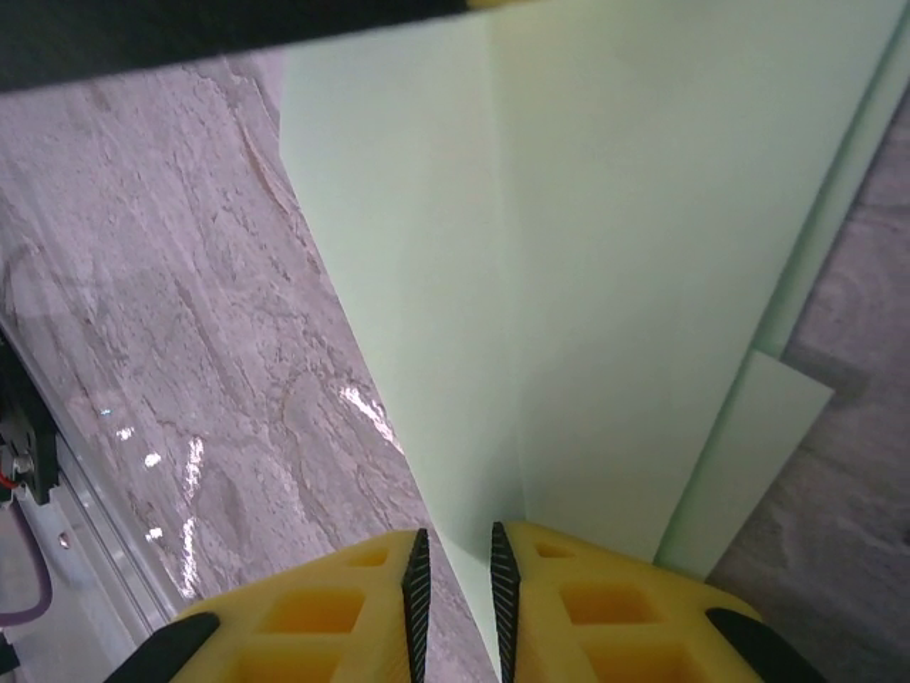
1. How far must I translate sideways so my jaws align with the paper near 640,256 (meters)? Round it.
Right: 0.02 metres
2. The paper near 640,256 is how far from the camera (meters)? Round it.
About 0.07 metres
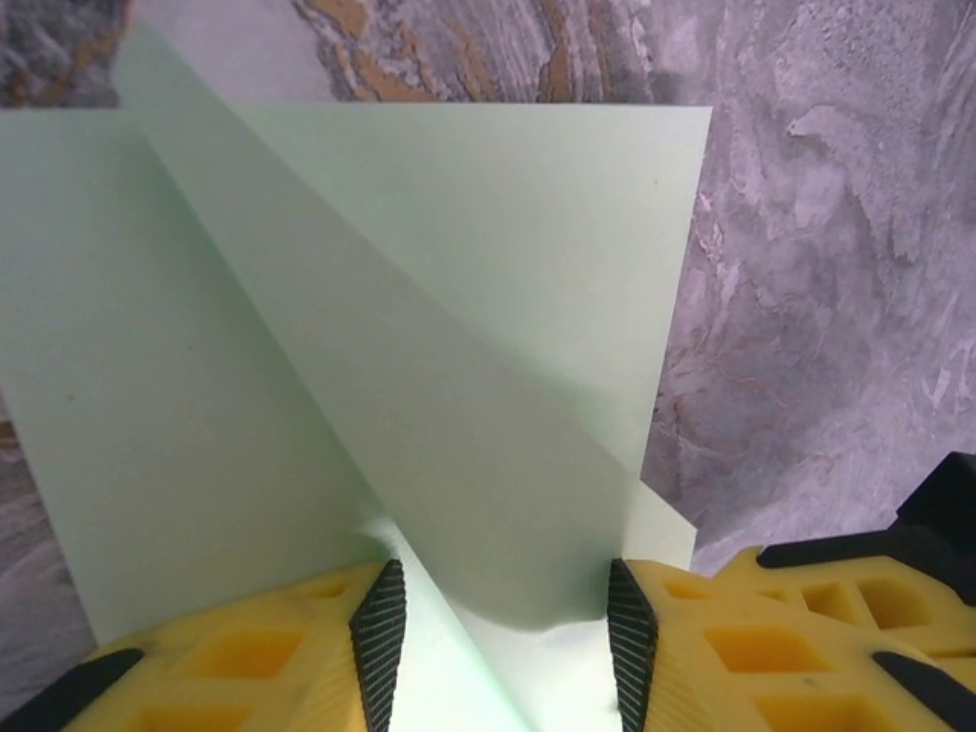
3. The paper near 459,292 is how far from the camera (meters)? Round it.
About 0.08 metres
